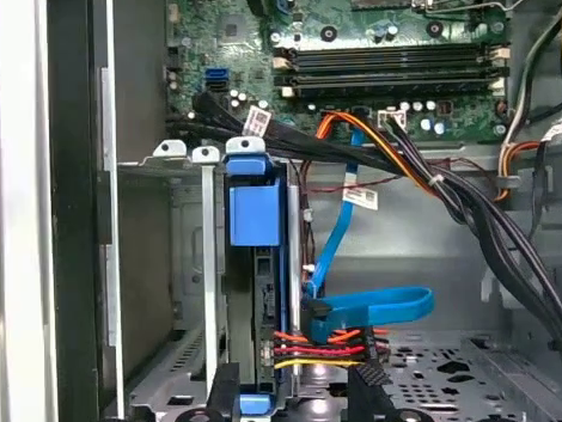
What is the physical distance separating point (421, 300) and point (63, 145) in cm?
16.2

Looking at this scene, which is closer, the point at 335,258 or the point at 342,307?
the point at 342,307

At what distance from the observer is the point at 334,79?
1.099ft

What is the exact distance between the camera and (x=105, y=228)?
20.3 cm

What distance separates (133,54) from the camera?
0.900ft

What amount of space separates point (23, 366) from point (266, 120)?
29.7 centimetres

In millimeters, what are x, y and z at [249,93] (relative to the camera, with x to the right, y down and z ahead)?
(-23, -86, 347)

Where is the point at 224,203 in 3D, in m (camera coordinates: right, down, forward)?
(-0.026, -0.003, 0.218)

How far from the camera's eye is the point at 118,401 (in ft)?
0.678

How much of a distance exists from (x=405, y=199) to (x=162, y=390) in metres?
0.222

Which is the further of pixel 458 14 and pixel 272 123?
pixel 458 14

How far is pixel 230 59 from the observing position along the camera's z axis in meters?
0.348

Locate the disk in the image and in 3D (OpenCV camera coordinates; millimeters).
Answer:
[251,269], at (-13, 26, 215)

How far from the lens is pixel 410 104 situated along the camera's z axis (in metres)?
0.338

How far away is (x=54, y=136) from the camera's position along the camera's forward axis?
19.6cm

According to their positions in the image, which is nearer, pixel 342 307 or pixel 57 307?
pixel 342 307

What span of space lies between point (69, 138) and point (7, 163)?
0.759 ft

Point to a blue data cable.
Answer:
(365, 305)

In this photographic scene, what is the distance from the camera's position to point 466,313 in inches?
14.16
